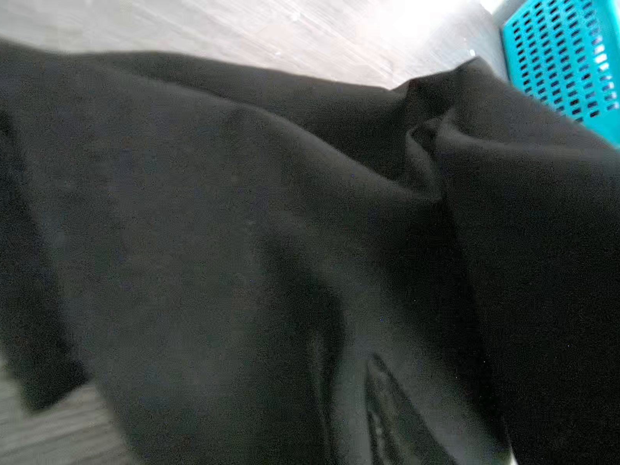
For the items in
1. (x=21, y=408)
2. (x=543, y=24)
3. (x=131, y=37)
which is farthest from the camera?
(x=543, y=24)

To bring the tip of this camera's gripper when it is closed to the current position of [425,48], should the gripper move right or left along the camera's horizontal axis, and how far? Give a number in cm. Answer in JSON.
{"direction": "right", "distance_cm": 9.9}

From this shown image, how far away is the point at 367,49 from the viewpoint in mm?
167

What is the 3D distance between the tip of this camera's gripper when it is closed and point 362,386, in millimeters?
23

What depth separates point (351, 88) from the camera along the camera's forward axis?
0.136 meters

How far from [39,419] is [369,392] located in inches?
3.50

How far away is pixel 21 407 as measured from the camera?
6.5 cm

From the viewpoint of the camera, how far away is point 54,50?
0.075 m

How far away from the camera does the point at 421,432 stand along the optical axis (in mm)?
62

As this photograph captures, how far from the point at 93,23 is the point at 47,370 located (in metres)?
0.095

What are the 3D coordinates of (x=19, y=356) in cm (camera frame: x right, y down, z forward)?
(-7.0, 2.8, 6.5)

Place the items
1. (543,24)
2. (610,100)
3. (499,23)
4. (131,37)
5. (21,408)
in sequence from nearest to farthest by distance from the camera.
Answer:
(21,408)
(131,37)
(610,100)
(543,24)
(499,23)

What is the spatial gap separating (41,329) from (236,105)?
0.268ft

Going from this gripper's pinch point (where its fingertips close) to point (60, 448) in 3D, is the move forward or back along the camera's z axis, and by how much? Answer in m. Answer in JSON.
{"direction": "back", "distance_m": 0.028}

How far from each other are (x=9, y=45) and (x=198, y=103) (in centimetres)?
4.6

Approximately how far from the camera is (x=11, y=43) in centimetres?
6.9

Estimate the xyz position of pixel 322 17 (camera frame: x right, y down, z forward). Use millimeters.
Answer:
(7, -116, 145)

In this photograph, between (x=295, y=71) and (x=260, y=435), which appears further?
(x=295, y=71)

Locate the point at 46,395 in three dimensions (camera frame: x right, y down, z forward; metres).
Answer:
(-0.065, 0.038, 0.067)

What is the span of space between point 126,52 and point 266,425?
4.84 inches

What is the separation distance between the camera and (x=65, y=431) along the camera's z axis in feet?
0.226

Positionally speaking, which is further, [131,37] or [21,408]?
[131,37]

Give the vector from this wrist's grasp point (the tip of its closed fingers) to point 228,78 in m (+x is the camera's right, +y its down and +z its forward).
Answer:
(-0.033, -0.105, 0.006)

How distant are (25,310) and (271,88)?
0.104m

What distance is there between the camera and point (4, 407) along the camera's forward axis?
64 mm

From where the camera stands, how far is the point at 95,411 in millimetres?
72

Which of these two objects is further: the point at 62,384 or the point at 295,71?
the point at 295,71
